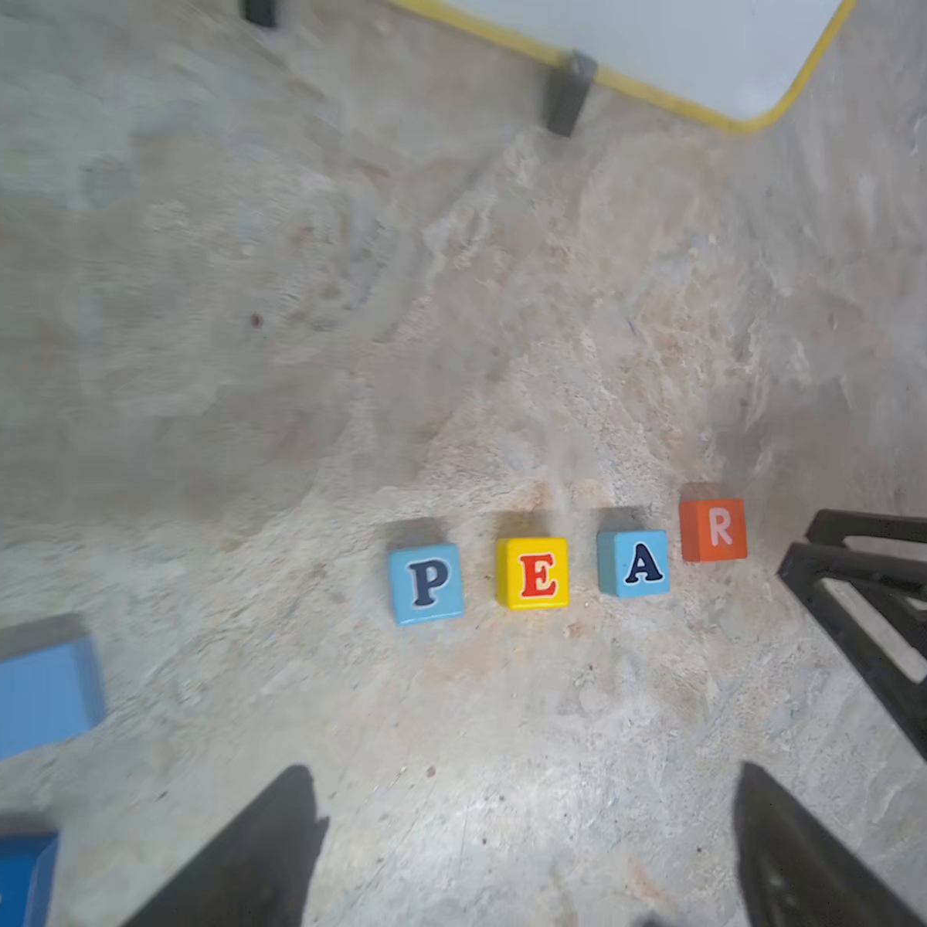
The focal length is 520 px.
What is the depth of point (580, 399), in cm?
25.4
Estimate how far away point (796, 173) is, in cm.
30.8
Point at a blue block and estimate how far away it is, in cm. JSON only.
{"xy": [35, 697], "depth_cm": 16.8}
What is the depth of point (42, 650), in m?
0.171
